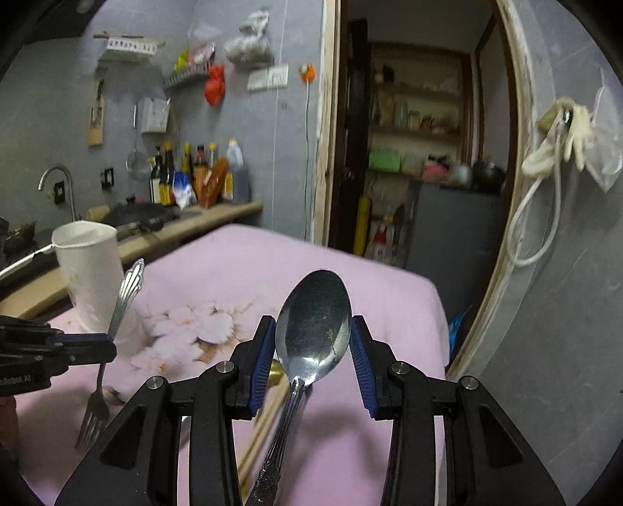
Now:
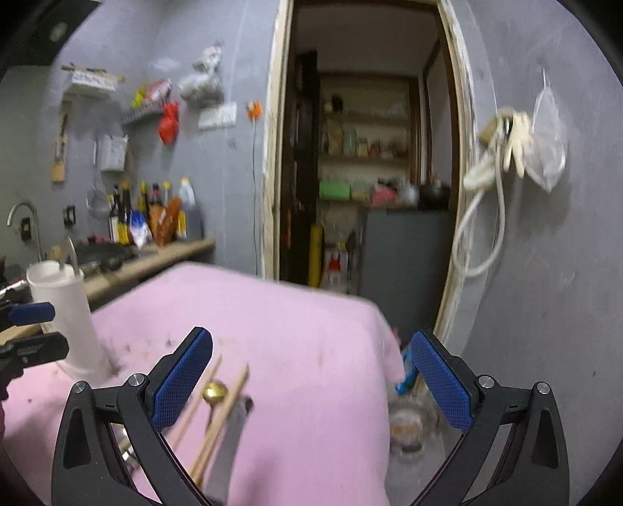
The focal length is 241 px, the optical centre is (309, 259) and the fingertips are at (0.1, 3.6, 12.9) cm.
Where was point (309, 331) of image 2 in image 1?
[372, 308]
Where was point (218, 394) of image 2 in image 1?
[275, 373]
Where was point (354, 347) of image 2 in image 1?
[418, 329]
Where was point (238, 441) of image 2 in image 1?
[293, 433]
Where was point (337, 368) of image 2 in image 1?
[402, 350]
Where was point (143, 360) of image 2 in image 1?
[184, 329]
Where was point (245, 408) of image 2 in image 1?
[304, 392]
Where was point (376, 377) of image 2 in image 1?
[439, 362]
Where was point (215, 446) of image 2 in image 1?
[267, 438]
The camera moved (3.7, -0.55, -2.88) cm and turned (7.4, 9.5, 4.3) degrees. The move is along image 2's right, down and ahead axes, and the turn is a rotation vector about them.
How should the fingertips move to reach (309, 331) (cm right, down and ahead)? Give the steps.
In image 1: (372, 308)
Lens distortion: small
With the camera's turn undone = (372, 308) rotated by (-7.4, -9.5, -4.3) degrees = (337, 336)
Shift in x = 337 - 309 = 28 px
Pixels from centre = 337 - 309 = 28 px
Depth = (focal length * move right - pixels from centre * move ahead) / shift = (241 * 3.7 - 28 * (-2.88)) / 28 = (891.7 - (-80.64)) / 28 = 972.34 / 28 = 34.7 cm
Right of the camera ≈ 0.1 cm
Down from the camera ≈ 10.7 cm
From the fingertips = (right, down, depth) - fingertips = (0.1, 10.7, 34.7) - (0.1, 3.6, 12.9) = (0.0, 7.1, 21.8) cm
Between the fingers? no
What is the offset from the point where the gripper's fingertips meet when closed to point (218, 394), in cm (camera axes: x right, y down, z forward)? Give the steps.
In image 1: (275, 373)
Lens distortion: too large to triangulate
Estimated depth ≈ 20.2 cm
Right of the camera ≈ -9.1 cm
Down from the camera ≈ 13.6 cm
From the fingertips = (right, down, depth) - fingertips = (-9.1, 13.6, 20.2) - (0.1, 3.6, 12.9) = (-9.2, 10.0, 7.3) cm
Between the fingers? no
